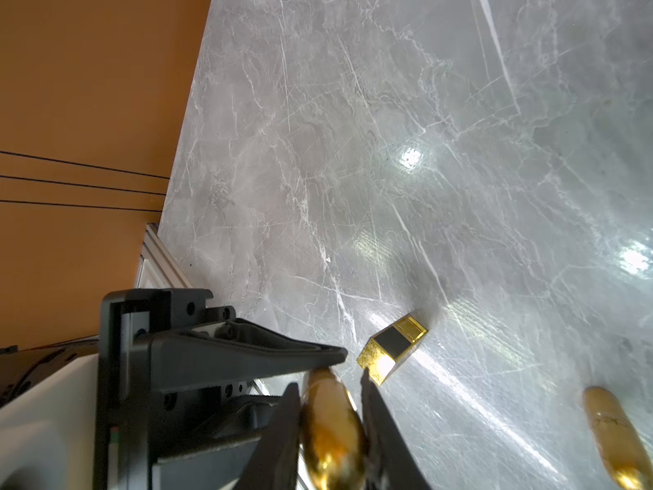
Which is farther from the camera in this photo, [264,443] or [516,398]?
[516,398]

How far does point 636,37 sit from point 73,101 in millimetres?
633

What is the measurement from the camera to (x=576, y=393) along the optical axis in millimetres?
184

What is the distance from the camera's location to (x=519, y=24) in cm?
19.6

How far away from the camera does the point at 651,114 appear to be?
0.159m

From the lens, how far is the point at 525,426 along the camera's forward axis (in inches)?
7.92

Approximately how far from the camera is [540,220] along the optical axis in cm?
19.2

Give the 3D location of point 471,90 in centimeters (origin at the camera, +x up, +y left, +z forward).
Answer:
(11.6, -11.7, 21.6)

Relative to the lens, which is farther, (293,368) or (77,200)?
(77,200)

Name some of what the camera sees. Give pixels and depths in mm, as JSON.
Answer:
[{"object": "rounded cap", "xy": [332, 428], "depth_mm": 77}]

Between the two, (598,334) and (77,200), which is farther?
(77,200)

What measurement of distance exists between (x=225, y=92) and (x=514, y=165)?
39.8cm

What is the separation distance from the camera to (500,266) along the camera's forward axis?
208 millimetres

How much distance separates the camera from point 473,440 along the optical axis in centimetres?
22.2

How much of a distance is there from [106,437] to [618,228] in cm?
28.9

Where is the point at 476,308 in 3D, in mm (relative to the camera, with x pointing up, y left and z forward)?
(-47, -120, 218)

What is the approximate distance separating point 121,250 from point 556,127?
0.708 metres

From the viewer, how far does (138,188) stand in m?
0.542
